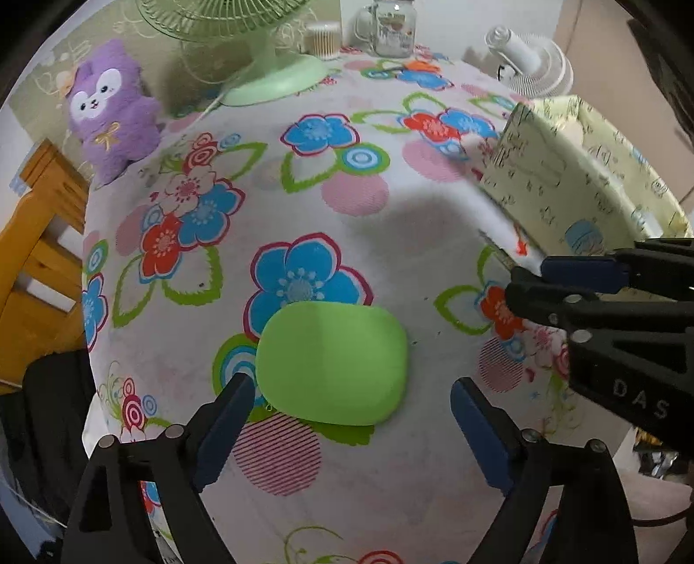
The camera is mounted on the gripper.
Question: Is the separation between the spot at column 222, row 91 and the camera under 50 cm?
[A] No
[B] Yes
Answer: [B] Yes

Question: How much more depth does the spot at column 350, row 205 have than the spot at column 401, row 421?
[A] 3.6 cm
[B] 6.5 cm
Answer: [B] 6.5 cm

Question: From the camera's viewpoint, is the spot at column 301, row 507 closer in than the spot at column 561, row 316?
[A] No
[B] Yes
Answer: [A] No

